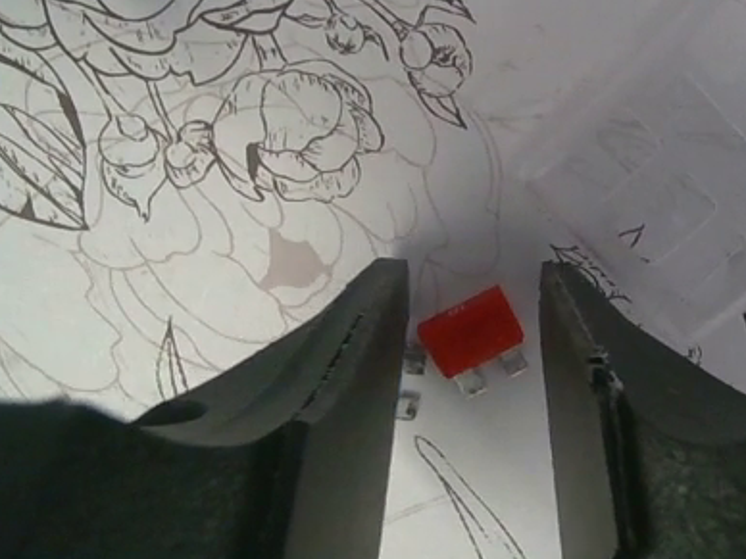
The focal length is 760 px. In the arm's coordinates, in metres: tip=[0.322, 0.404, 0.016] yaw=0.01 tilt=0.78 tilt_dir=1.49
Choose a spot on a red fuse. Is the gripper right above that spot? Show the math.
Red fuse: at (475, 331)
Where the gripper would land: (454, 272)
Error right in the picture ≈ 0.004 m
Error up in the picture ≈ -0.012 m
Picture right, in the arm's axes = (cos(yaw), sin(yaw)) = (cos(0.01), sin(0.01)) = (1.000, 0.010)
Picture up, in the arm's axes = (-sin(yaw), cos(yaw)) = (-0.010, 1.000)
Move = error right × picture right + error up × picture up = 0.004 × (1.000, 0.010) + (-0.012) × (-0.010, 1.000) = (0.004, -0.012) m
New position = tip + move = (0.322, 0.404) + (0.004, -0.012) = (0.326, 0.392) m
Distance to move = √(0.004² + (-0.012)²) = 0.013 m
Lined up (within 0.02 m)? 0.013 < 0.02, so yes
